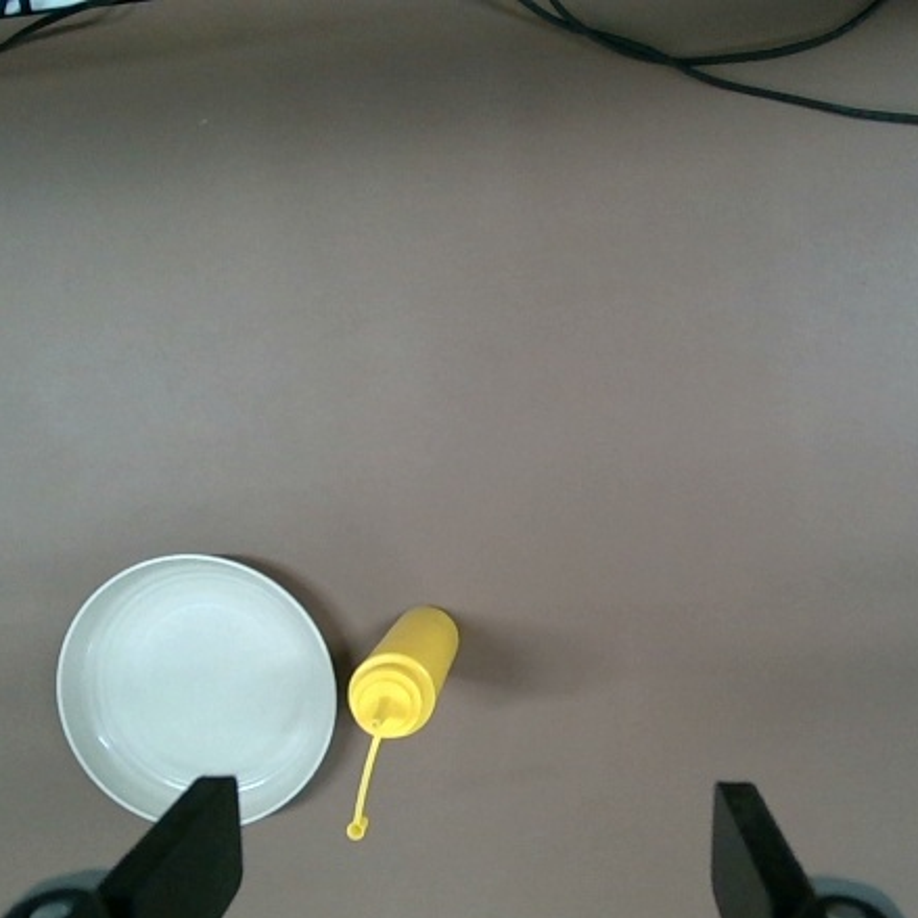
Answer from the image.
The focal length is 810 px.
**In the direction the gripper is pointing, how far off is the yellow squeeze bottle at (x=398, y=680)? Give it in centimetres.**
26.4 centimetres.

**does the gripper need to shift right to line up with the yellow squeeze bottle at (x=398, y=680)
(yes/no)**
no

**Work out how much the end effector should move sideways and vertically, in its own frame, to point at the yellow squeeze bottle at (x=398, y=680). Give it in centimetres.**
Left: 6.1 centimetres / down: 6.5 centimetres.

